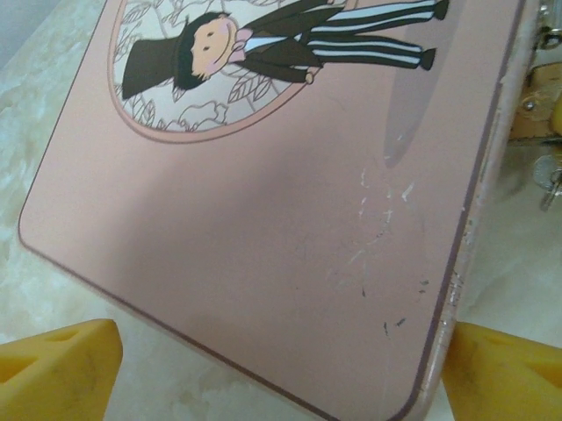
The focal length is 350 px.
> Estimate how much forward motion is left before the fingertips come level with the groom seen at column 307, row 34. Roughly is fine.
Around 0.05 meters.
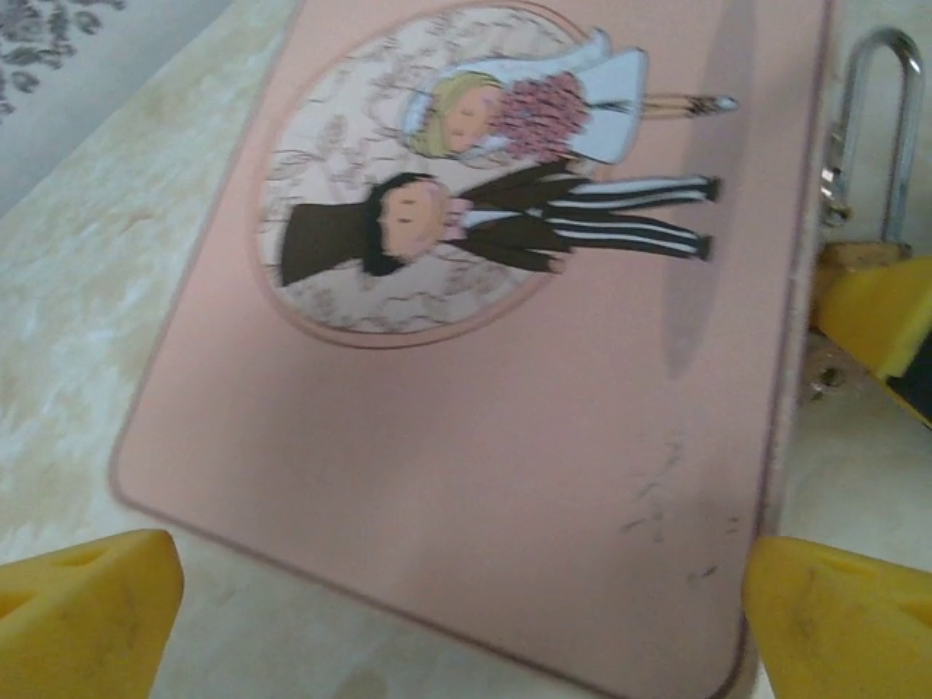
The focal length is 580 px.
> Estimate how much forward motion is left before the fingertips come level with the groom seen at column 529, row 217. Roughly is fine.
Around 0.08 meters.
